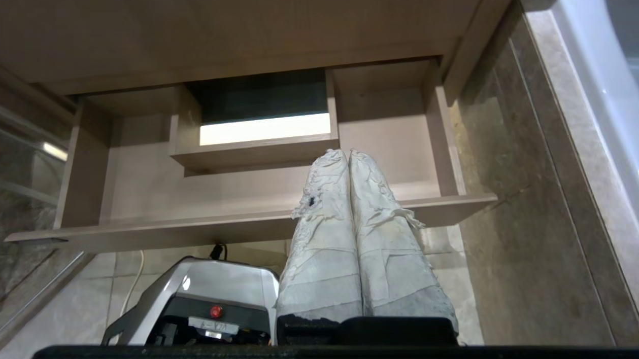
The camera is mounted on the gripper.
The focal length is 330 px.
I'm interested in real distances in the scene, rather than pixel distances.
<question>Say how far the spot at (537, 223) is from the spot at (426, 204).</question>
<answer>around 8.4 in</answer>
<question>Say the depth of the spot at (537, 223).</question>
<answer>around 24.3 in</answer>
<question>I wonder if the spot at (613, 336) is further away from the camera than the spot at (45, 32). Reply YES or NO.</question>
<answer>NO</answer>
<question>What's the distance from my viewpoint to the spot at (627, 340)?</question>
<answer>around 17.6 in</answer>
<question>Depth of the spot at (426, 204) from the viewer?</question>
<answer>around 24.2 in</answer>
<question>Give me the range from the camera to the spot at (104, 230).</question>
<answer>around 26.0 in</answer>
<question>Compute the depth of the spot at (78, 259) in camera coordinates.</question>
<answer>around 41.9 in</answer>
